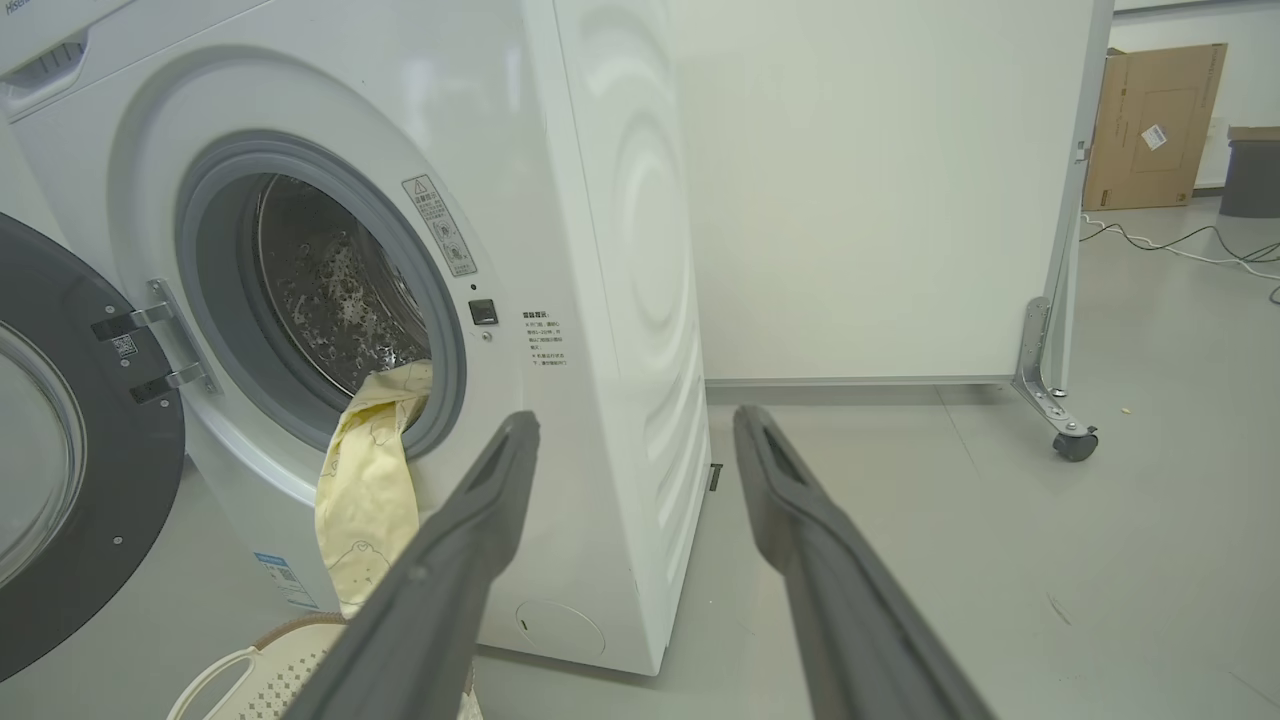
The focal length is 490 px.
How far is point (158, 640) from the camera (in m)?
0.725
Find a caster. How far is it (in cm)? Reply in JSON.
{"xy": [1073, 448], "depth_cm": 79.6}
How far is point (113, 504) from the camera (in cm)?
47.2
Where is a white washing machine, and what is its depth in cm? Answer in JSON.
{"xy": [362, 183], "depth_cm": 39.1}
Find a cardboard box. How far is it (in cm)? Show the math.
Position in the image: (1157, 81)
Edge pixels: (1140, 207), (1167, 49)
Apparent size = √((1167 - 1140)² + (207 - 49)²) = 160 px
Real size ≈ 52.4 cm
Depth = focal length × real size / apparent size = 490 × 52.4 / 160 = 160.5 cm
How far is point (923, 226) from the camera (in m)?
0.885
